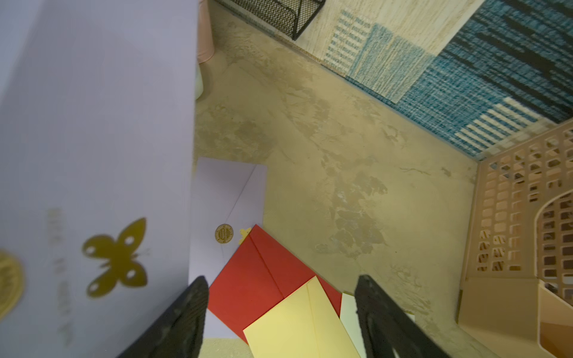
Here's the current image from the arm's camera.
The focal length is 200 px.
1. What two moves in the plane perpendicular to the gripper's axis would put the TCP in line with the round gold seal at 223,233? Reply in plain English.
You'd move 8.5 centimetres to the left and 10.5 centimetres down.
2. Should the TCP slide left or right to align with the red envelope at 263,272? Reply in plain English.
Confirmed: left.
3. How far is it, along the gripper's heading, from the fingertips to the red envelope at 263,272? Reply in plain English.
Roughly 12.8 centimetres.
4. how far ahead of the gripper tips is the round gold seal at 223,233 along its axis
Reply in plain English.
Approx. 15.8 centimetres.
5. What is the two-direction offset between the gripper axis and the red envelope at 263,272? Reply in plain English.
To center the red envelope at 263,272 on the tool axis, the gripper moves 2.8 centimetres to the left and 14.2 centimetres down.
